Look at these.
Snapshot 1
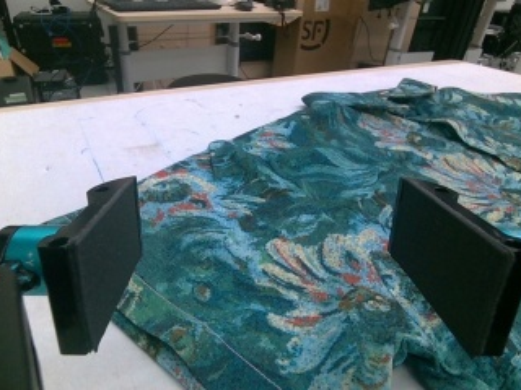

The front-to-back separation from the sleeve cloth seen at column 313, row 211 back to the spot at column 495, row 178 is 2.4 in.
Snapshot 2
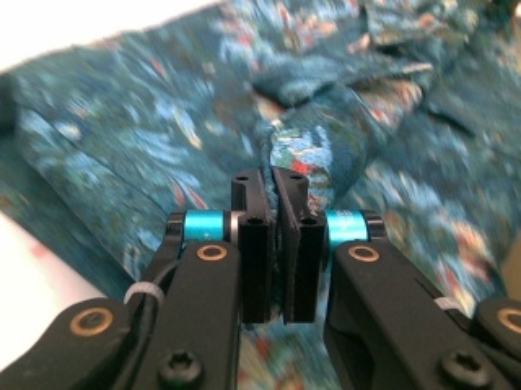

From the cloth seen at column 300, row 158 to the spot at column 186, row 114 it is 2.8 in.
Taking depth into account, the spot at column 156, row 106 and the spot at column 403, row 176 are 5.5 in apart.
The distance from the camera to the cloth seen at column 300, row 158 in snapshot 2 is 6.4 in.
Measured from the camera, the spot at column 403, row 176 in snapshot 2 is 7.8 in away.
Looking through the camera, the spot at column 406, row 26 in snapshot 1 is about 91.5 in away.
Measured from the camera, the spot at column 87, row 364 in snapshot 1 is 5.1 in away.
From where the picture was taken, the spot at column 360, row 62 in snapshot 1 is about 110.7 in away.
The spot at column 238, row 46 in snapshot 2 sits 9.8 in from the camera.
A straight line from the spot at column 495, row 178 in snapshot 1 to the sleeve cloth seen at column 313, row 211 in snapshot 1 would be 6.3 in long.
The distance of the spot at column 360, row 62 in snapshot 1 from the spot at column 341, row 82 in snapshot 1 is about 101.3 in.
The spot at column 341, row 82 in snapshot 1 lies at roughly 19.3 in from the camera.
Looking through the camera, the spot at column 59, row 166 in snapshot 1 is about 9.8 in away.
